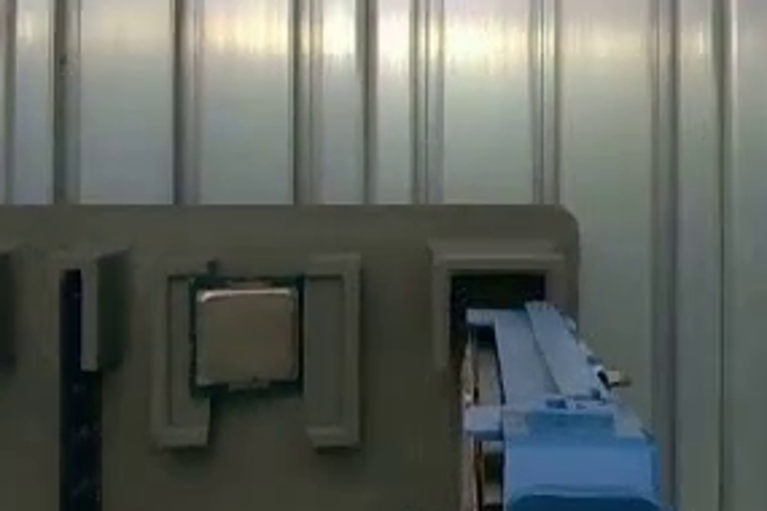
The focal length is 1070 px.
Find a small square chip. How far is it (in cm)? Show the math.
Location: (251, 337)
Edge pixels: (192, 336), (300, 336)
Apparent size = 300 - 192 = 108 px
Real size ≈ 3.3 cm
Distance from the camera = focal length × real size / apparent size = 1070 × 3.3 / 108 = 32.7 cm
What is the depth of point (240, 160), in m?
0.355
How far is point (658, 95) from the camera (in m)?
0.363
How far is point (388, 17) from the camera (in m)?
0.358
